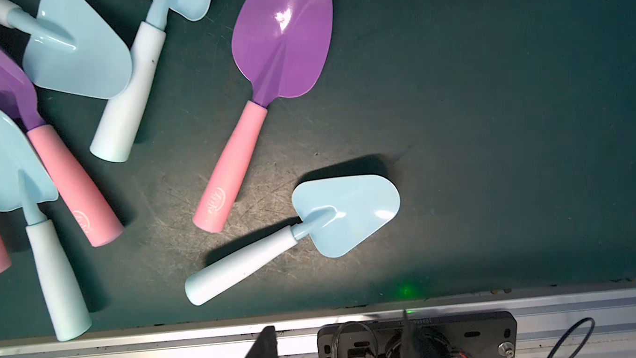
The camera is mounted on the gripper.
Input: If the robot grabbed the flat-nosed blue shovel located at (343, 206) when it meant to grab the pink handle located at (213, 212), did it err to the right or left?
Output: Right.
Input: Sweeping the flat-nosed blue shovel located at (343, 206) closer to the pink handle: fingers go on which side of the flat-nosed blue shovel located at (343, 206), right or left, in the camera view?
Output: Right.
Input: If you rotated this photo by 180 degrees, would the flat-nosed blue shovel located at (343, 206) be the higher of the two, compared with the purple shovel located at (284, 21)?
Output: Yes.
